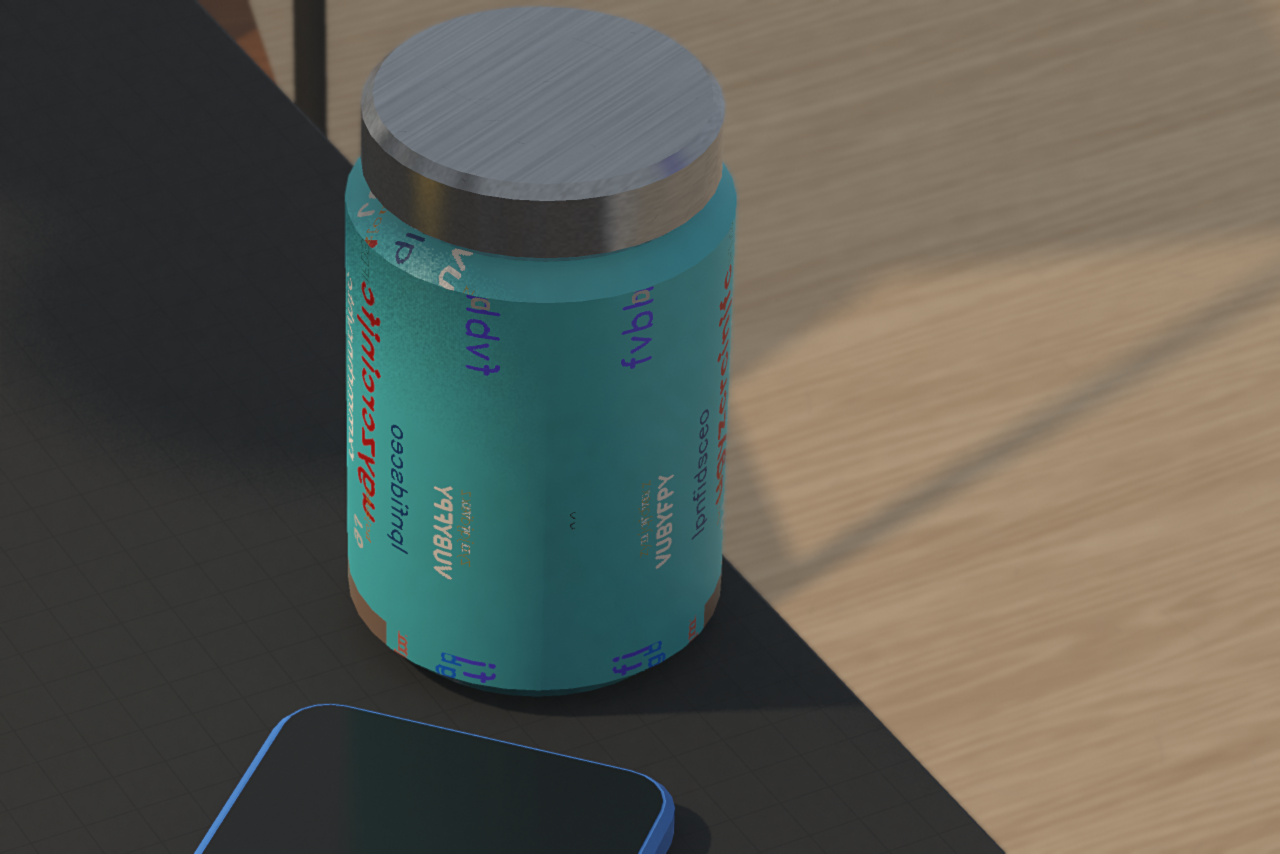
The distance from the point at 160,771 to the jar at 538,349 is 100 mm.
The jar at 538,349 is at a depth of 876 mm.
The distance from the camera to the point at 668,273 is 878 mm.
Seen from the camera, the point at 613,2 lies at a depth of 2387 mm.
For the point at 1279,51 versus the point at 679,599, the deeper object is the point at 1279,51.
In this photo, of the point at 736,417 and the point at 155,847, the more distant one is the point at 736,417.
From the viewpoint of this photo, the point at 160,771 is 905 mm away.
